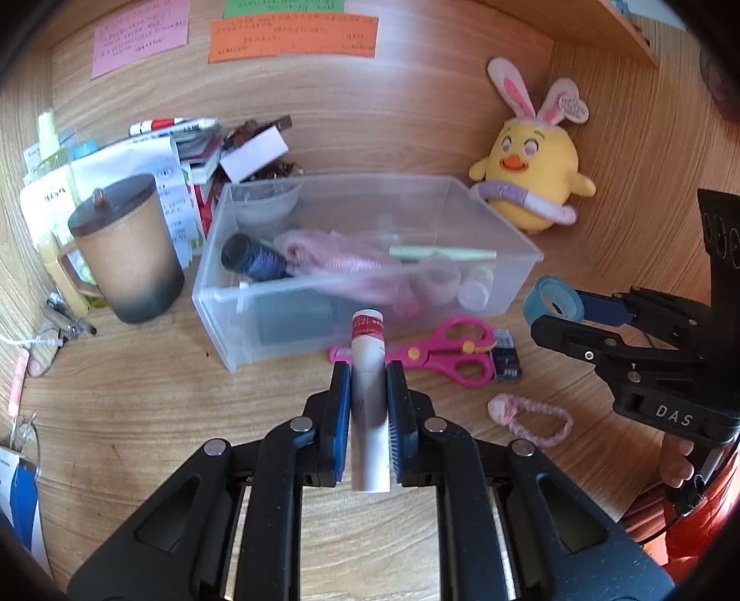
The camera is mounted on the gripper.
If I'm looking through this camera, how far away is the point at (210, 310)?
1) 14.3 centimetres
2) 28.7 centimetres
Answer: 1
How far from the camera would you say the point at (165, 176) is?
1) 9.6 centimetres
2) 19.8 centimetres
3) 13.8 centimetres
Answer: 2
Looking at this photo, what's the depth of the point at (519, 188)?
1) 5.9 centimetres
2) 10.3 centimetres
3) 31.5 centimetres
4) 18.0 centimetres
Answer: 3
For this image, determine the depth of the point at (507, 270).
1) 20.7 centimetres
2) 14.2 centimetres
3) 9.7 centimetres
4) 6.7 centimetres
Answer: 1
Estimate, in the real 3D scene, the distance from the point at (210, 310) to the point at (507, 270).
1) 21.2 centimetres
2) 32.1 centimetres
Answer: 1
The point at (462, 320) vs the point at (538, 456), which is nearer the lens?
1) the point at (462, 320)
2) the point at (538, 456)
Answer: 2
